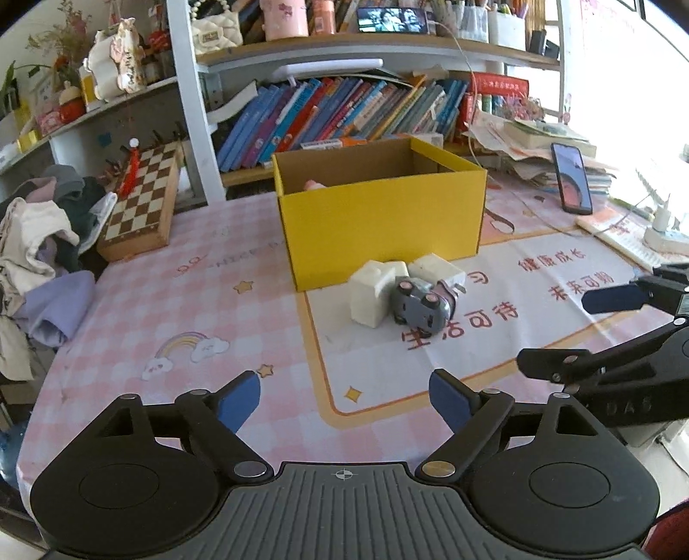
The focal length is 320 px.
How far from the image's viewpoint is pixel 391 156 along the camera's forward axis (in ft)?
1.62

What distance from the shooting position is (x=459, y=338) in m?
0.29

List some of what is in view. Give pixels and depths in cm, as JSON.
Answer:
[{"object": "table", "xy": [172, 309], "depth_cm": 36.2}]

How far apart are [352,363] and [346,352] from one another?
1.4 cm

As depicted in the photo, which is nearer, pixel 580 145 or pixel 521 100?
pixel 580 145

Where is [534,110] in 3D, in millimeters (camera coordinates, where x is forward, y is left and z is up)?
(674, -527, 522)

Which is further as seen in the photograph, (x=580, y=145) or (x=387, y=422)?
(x=580, y=145)

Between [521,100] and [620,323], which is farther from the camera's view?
[521,100]

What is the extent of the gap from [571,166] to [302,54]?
24.55 inches

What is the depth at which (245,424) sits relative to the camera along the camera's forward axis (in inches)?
9.32

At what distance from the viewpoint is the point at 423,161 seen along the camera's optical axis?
470mm

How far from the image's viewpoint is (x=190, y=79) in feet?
1.52

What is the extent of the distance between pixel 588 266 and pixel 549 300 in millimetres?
127

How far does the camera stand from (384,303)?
30.1 centimetres

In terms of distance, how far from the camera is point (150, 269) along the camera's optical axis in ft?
1.46

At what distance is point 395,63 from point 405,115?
0.19 metres

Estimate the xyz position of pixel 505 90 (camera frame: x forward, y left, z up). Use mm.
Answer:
(686, -451, 581)

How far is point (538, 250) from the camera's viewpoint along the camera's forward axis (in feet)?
1.31
